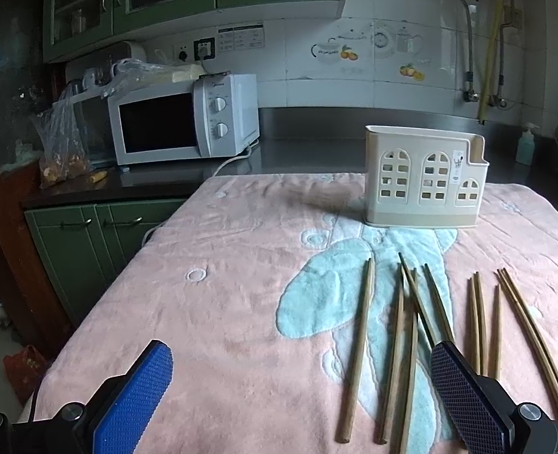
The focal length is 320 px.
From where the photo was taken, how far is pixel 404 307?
1.000 feet

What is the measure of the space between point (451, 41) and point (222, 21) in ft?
2.820

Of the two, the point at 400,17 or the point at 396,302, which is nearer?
the point at 396,302

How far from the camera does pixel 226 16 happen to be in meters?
0.904

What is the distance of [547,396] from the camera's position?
0.174m

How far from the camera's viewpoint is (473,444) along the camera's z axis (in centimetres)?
5.9

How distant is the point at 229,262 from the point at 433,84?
1.104 m

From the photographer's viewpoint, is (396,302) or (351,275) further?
(351,275)

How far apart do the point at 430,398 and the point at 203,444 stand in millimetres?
179

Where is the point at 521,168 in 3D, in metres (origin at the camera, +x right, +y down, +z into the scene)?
(0.832, -0.222, 0.871)

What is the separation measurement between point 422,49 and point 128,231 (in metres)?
1.200

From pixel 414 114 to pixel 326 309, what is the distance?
1.059 meters

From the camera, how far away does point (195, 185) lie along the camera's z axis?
30.94 inches

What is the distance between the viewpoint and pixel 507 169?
2.760 feet

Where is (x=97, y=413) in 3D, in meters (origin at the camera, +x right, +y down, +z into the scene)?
(-0.049, 0.047, 0.064)

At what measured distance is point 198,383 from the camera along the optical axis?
0.238 metres

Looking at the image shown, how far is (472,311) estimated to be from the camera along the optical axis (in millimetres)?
282

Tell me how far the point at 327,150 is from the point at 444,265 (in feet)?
2.257

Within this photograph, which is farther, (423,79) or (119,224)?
(423,79)

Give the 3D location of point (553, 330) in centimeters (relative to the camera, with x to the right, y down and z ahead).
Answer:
(29.3, 10.6, 23.7)

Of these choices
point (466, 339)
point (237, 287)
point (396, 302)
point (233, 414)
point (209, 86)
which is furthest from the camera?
point (209, 86)

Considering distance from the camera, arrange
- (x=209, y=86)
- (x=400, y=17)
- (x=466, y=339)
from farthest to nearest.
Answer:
1. (x=400, y=17)
2. (x=209, y=86)
3. (x=466, y=339)

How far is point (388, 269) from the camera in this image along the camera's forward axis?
36.8 centimetres
